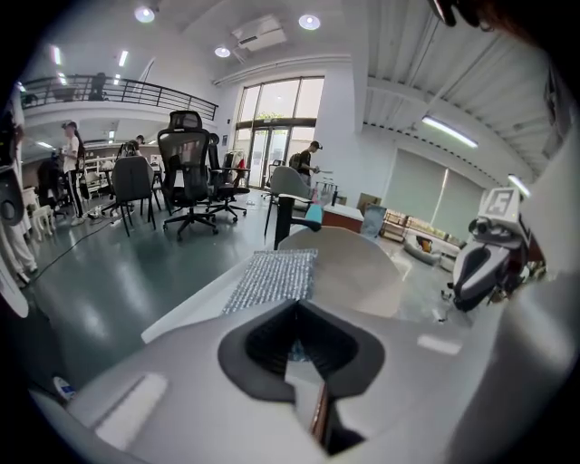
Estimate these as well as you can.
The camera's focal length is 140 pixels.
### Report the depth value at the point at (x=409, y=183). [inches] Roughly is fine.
122 in or so.

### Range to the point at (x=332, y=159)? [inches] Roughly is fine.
145 in.

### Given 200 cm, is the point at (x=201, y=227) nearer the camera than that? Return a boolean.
True

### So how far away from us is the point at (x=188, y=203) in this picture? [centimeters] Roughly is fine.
I'd estimate 114 cm.

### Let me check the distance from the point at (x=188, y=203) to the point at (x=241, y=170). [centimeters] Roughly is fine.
My estimate is 83 cm.

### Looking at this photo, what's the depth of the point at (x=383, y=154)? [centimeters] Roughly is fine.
Estimated at 314 cm.

